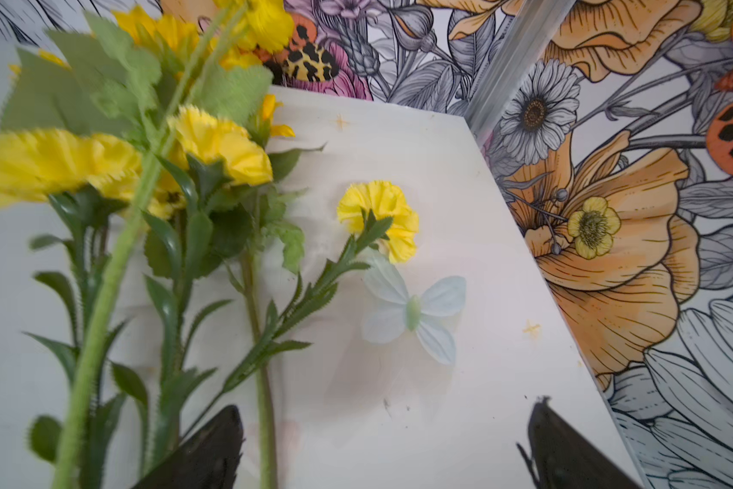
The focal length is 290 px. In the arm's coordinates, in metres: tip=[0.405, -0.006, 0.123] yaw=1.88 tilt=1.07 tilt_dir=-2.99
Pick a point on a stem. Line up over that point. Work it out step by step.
Stem: at (64, 477)
Where the gripper would land: (336, 435)
Gap right in the image ≈ -0.118 m
Gap up in the image ≈ -0.018 m
Image right, in the arm's axes = (cos(yaw), sin(yaw)) = (cos(1.88), sin(1.88)) = (-0.304, 0.953)
Image up, in the arm's axes = (-sin(yaw), cos(yaw)) = (-0.953, -0.304)
Move = gap right · image right + gap up · image up = -0.118 · (-0.304, 0.953) + (-0.018) · (-0.953, -0.304) = (0.053, -0.107) m
Target = tip + move = (0.405, -0.006) + (0.053, -0.107) = (0.458, -0.113) m
Length of the move = √(0.053² + (-0.107)²) = 0.119 m
Lined up before moving (within 0.02 m)? 0.119 ≥ 0.02, so no
